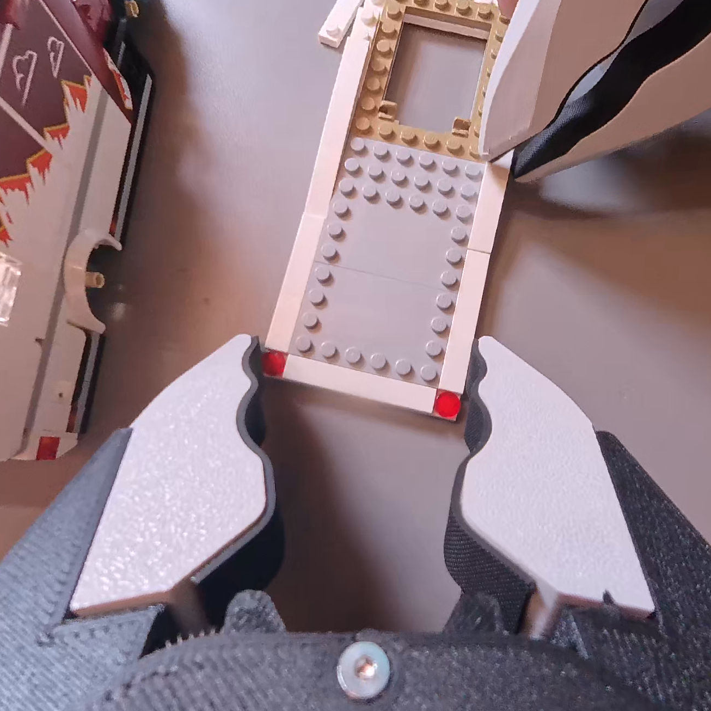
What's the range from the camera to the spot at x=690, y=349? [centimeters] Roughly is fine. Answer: ~14 centimeters.
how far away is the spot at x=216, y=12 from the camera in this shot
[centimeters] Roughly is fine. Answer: ~18 centimeters.
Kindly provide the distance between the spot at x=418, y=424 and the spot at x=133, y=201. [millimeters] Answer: ~126 millimeters.
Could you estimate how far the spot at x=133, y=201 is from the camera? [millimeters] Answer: ~160 millimeters.
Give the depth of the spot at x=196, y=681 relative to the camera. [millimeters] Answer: ~48 millimeters.
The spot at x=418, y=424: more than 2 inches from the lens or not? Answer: Yes.
